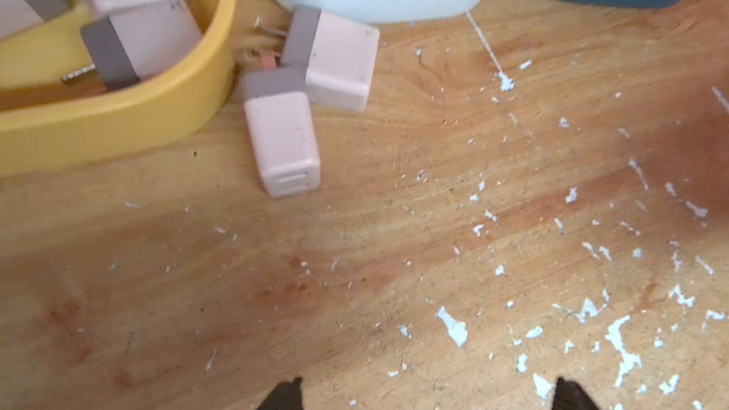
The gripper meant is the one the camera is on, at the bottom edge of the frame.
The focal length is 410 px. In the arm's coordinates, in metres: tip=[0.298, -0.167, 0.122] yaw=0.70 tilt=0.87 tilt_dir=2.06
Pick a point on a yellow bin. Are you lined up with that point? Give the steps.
Yellow bin: pixel (18, 136)
Spot straight below the gripper: (369, 371)
Gap right in the picture ≈ -0.128 m
Gap up in the picture ≈ 0.072 m
Picture right, in the arm's axes = (cos(yaw), sin(yaw)) = (cos(0.70), sin(0.70)) = (0.765, 0.644)
Picture up, in the arm's axes = (-sin(yaw), cos(yaw)) = (-0.644, 0.765)
Move = gap right × picture right + gap up × picture up = -0.128 × (0.765, 0.644) + 0.072 × (-0.644, 0.765) = (-0.144, -0.027) m
Goal = tip + move = (0.298, -0.167) + (-0.144, -0.027) = (0.154, -0.194) m
Length of the move = √((-0.144)² + (-0.027)²) = 0.147 m
Lined up (within 0.02 m)? 0.147 ≥ 0.02, so no
